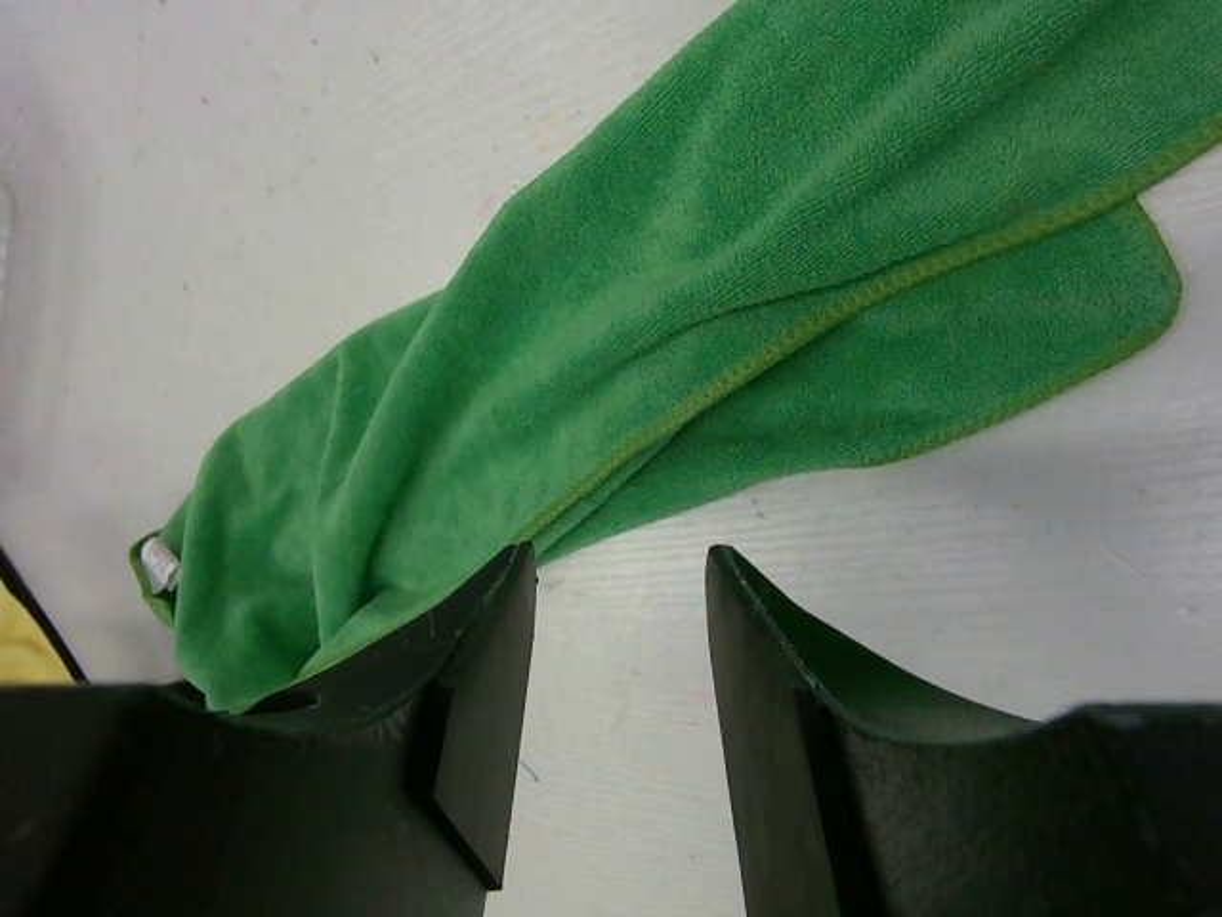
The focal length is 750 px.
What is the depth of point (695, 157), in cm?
20.1
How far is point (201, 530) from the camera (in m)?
0.360
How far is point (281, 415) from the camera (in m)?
0.338
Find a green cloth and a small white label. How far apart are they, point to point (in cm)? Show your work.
Green cloth: pixel (854, 234), depth: about 18.2 cm
Small white label: pixel (159, 562), depth: about 38.4 cm
Gap across the image: about 31.5 cm
Depth gap = 38.4 - 18.2 = 20.2 cm
Straight-line distance = sqrt(gap across the image^2 + depth gap^2) = sqrt(31.5^2 + 20.2^2) = 37.4 cm
